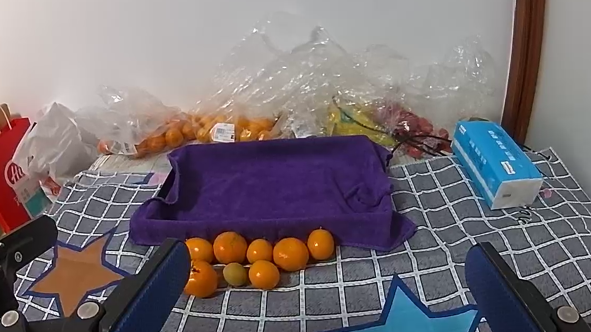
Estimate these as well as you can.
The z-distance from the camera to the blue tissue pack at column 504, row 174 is 39.9cm.
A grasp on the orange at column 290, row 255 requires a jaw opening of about 4.0cm.
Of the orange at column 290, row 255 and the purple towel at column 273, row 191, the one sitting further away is the purple towel.
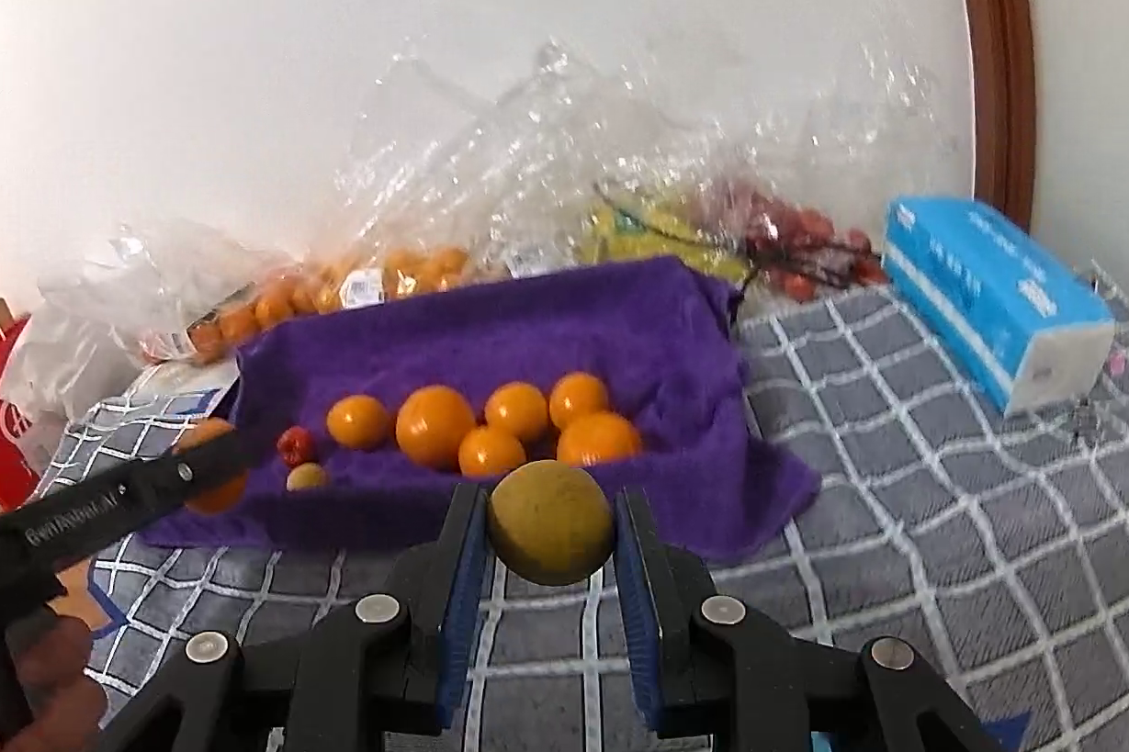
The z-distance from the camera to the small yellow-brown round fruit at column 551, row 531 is 10.7cm.
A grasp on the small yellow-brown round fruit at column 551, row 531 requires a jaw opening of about 2.5cm.
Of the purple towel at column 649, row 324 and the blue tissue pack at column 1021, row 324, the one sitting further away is the purple towel.
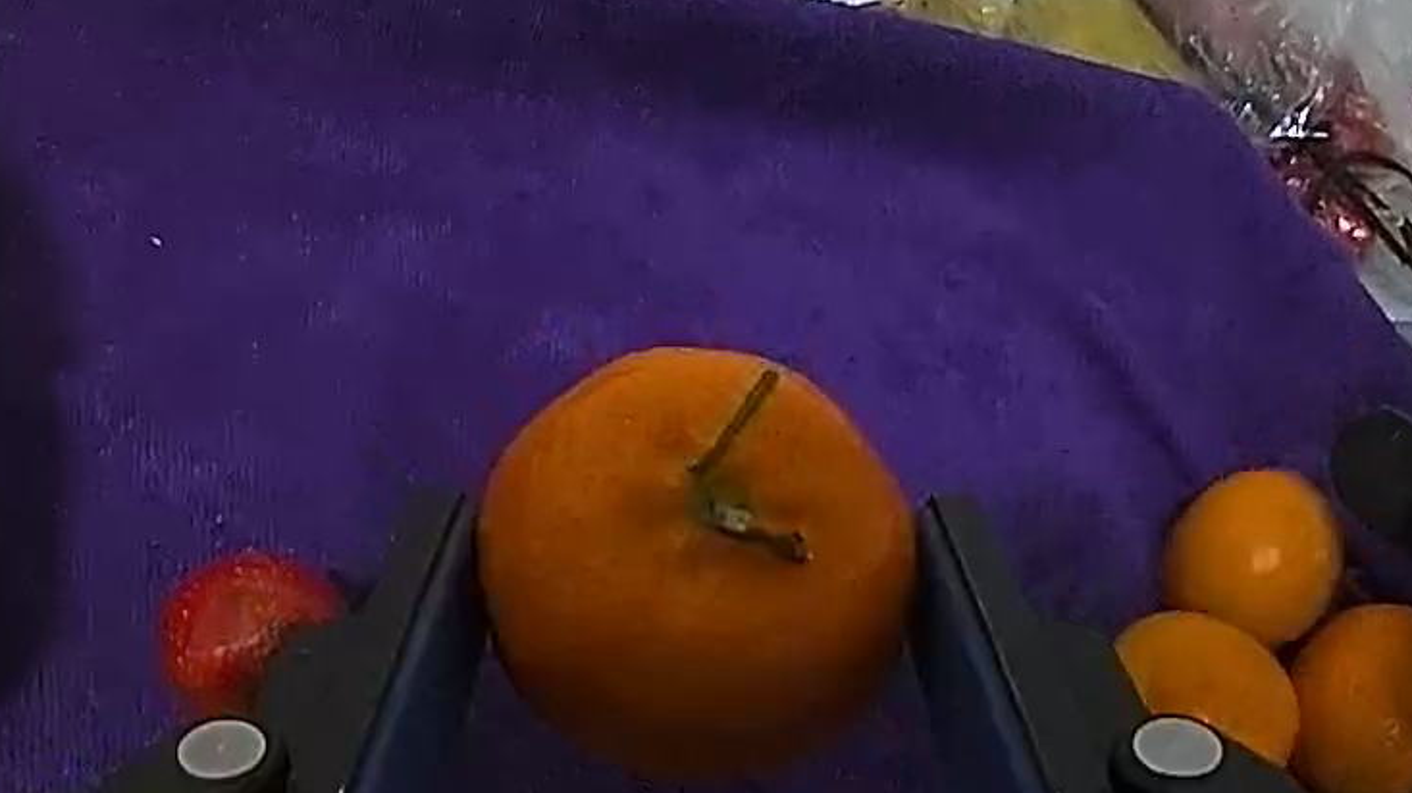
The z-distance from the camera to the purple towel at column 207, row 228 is 19.0cm.
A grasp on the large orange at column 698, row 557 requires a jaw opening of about 4.0cm.
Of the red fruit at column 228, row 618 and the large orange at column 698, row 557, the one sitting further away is the red fruit.
